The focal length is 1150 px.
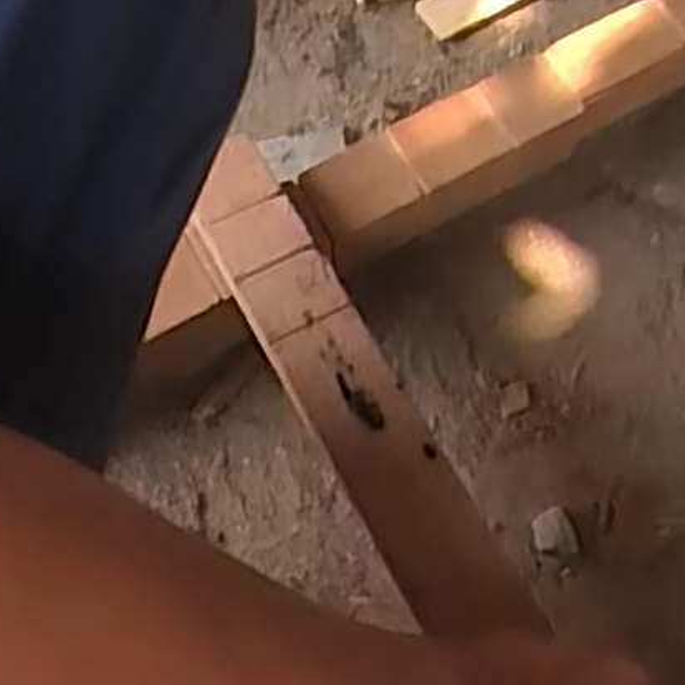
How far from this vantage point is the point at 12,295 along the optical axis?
30.2 cm

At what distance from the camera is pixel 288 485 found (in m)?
0.576

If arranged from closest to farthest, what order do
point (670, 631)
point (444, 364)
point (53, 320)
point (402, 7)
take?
point (53, 320)
point (670, 631)
point (444, 364)
point (402, 7)

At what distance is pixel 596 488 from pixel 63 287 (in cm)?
33.1

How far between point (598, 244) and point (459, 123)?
0.107 meters

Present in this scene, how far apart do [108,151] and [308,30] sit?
16.55 inches

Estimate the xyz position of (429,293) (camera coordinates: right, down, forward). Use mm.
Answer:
(53, -30, 703)

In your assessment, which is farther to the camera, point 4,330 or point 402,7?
point 402,7

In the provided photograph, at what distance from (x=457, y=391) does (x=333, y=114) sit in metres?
0.183

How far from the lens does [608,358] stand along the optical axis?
1.930ft

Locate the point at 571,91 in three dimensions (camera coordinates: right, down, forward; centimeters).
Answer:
(11.4, -12.5, 56.8)

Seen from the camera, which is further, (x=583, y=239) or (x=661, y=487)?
(x=583, y=239)

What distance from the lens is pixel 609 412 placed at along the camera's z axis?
22.74 inches

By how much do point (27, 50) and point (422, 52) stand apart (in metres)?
0.437

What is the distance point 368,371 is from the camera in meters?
0.472

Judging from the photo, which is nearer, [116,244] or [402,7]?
[116,244]

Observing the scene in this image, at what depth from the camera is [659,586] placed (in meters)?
0.546

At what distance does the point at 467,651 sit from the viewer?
1.241ft

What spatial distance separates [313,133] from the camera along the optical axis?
0.631 m

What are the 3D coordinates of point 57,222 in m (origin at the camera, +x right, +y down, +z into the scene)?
(-0.073, -0.031, 0.296)

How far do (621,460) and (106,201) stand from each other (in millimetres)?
345

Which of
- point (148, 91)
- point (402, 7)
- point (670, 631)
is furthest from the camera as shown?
point (402, 7)

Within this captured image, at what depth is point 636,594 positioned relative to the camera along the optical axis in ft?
1.799
